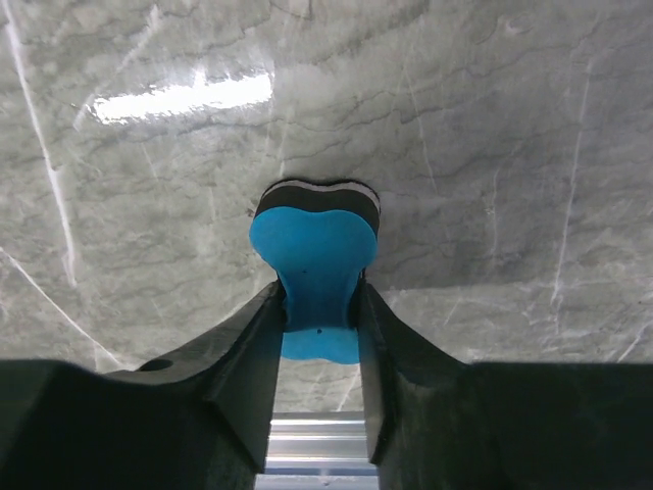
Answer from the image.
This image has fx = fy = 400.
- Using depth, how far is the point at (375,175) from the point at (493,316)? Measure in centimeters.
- 8.1 centimeters.
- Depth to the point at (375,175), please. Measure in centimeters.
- 12.4 centimeters.
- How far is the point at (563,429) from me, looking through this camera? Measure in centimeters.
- 3.1 centimeters.
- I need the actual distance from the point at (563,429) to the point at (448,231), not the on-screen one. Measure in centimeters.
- 10.9 centimeters.
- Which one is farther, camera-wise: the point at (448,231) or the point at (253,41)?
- The point at (448,231).
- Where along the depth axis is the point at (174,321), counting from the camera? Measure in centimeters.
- 17.6 centimeters.
